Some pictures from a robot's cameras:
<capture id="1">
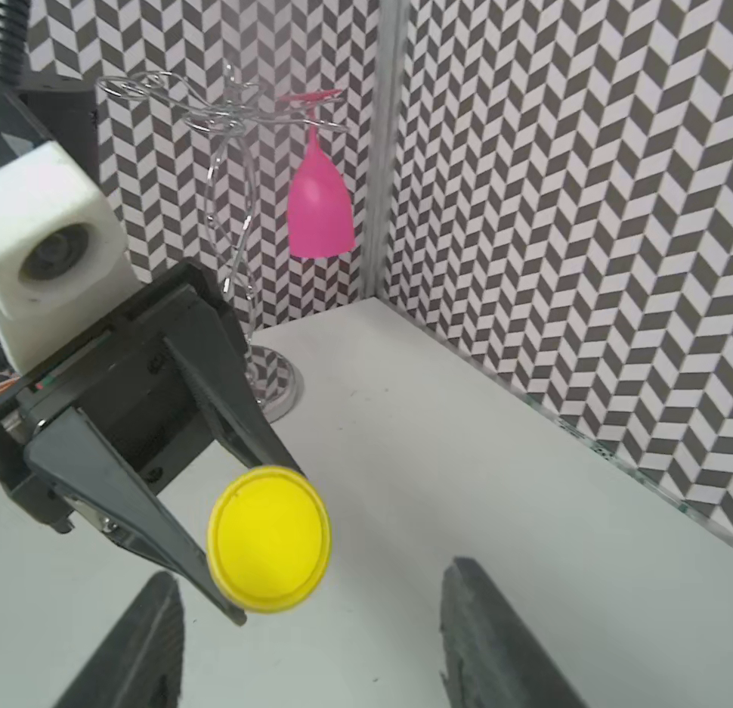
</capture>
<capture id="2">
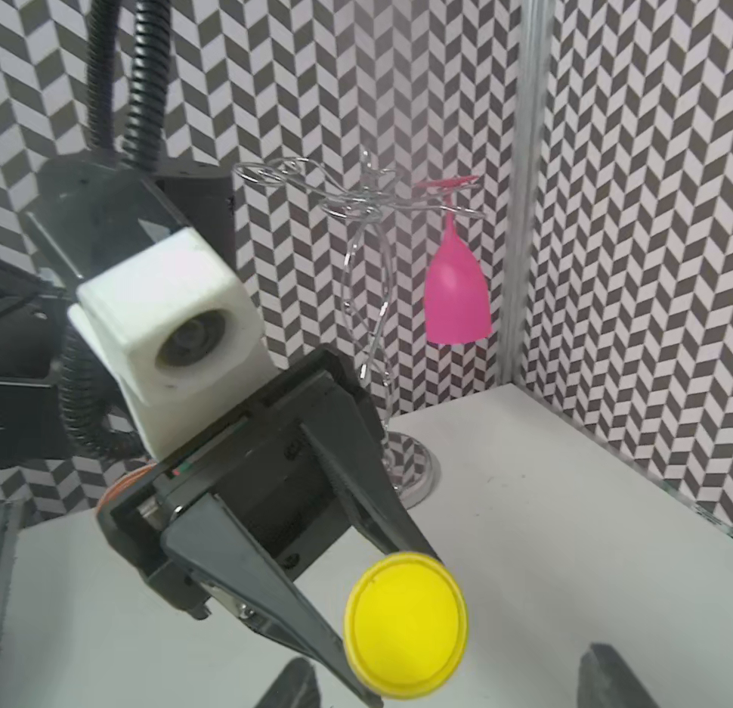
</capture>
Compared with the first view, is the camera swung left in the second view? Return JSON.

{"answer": "yes"}

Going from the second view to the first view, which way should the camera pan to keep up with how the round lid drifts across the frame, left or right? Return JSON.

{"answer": "left"}

